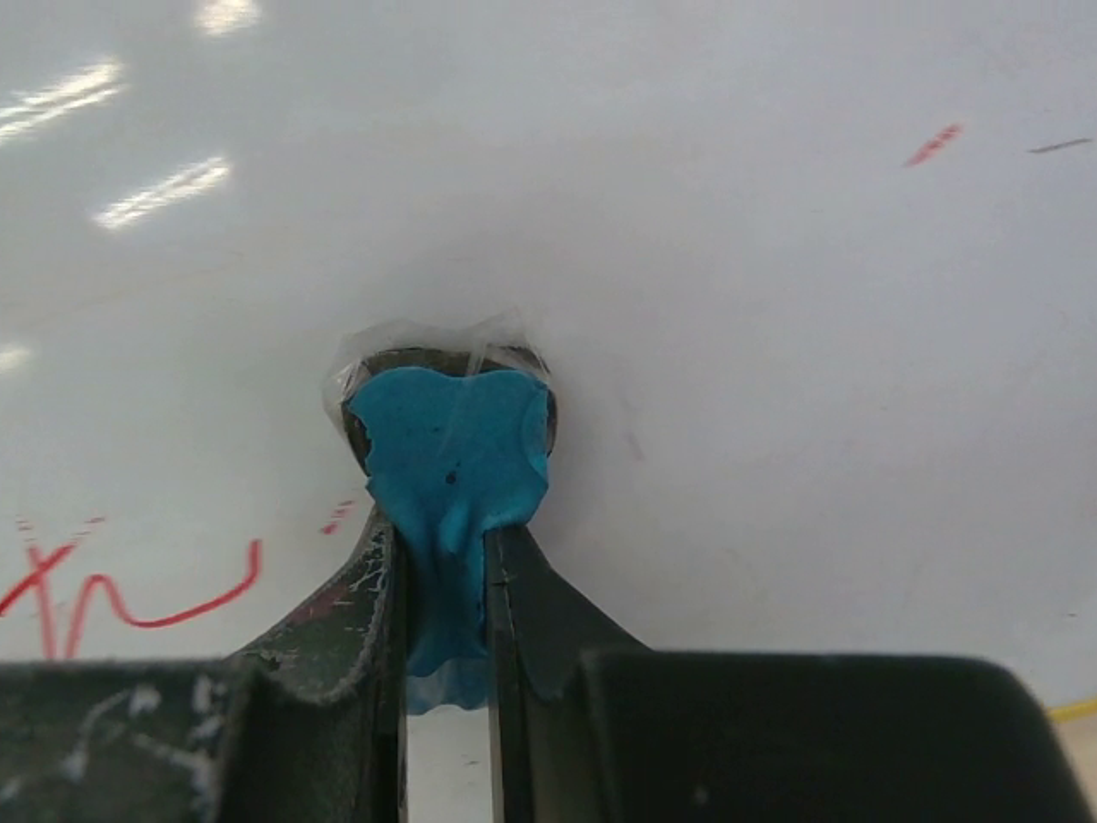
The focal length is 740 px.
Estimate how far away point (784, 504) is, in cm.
15.1
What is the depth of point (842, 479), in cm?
14.9
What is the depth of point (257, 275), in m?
0.12
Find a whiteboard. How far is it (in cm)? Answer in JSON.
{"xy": [852, 287], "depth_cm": 13.2}
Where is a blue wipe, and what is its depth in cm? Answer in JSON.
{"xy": [453, 427], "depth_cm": 11.6}
